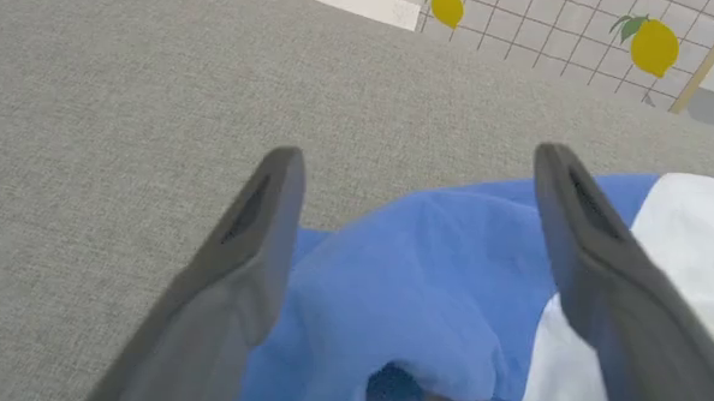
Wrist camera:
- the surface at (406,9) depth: 89 cm
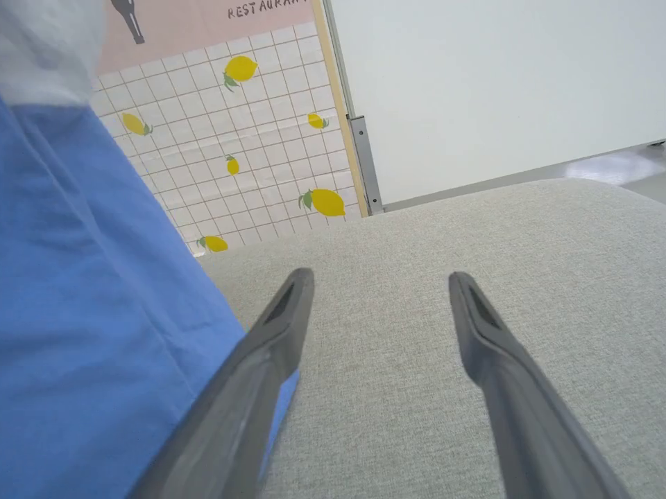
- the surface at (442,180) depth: 106 cm
